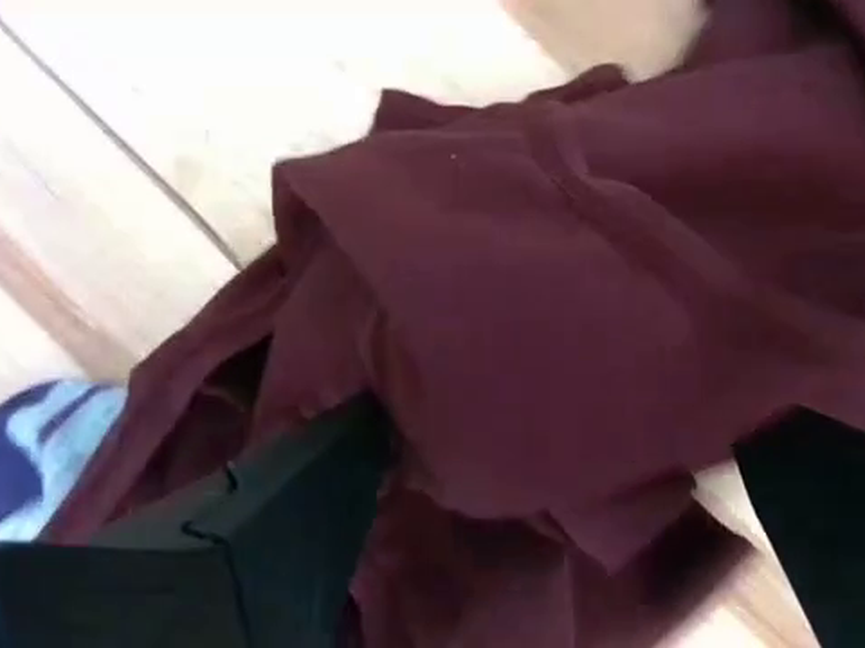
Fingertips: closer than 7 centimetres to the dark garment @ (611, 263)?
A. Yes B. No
A. Yes
